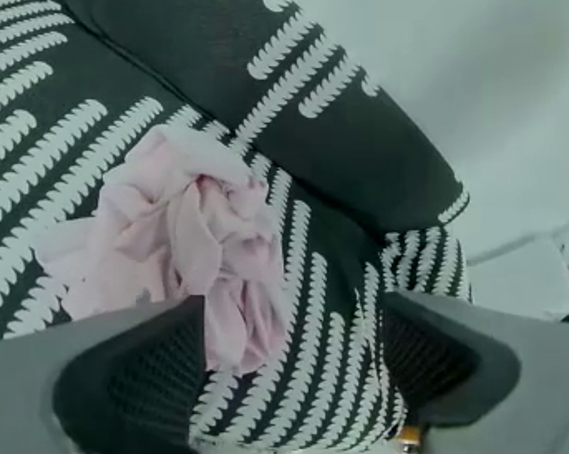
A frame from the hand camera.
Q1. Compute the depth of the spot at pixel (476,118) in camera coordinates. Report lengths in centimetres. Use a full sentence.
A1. Measured from the camera, the spot at pixel (476,118) is 49.1cm away.

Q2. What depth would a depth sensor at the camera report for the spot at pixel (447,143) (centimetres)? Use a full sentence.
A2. The camera sees the spot at pixel (447,143) at a depth of 56.5cm.

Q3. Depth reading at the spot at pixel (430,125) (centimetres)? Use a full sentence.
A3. In camera coordinates, the spot at pixel (430,125) has a depth of 53.6cm.

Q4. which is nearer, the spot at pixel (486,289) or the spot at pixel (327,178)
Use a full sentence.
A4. From the camera's viewpoint, the closer of the spot at pixel (486,289) and the spot at pixel (327,178) is the spot at pixel (327,178).

